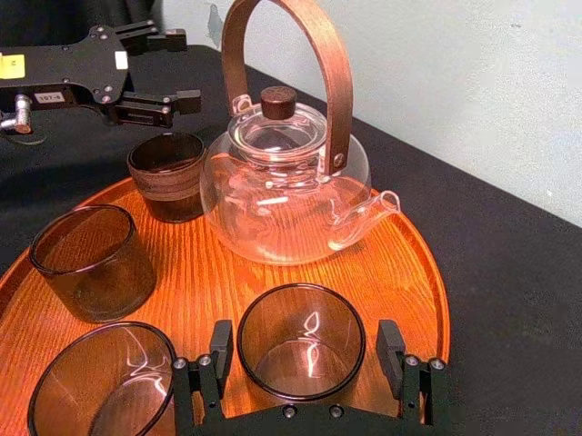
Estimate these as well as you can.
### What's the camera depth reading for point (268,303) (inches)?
Approximately 8.1 inches.

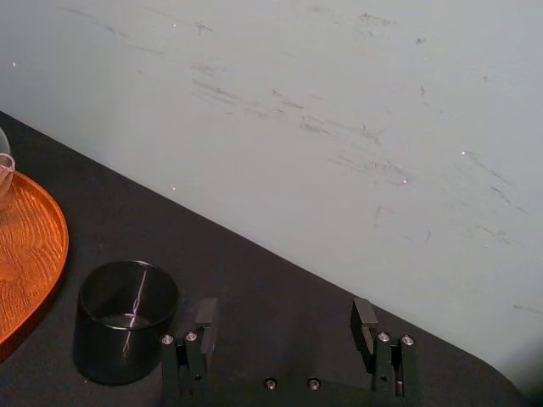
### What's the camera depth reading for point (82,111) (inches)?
Approximately 18.3 inches.

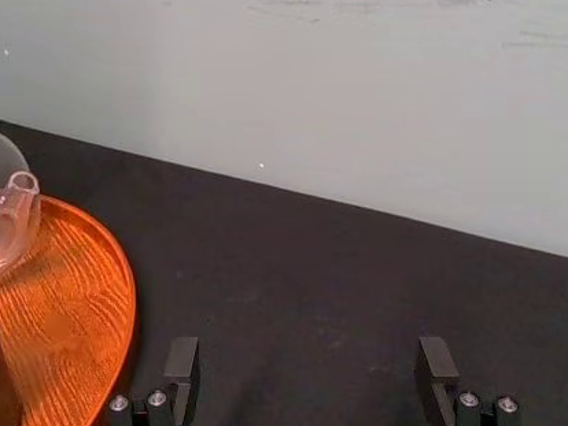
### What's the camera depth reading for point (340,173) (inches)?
Approximately 17.2 inches.

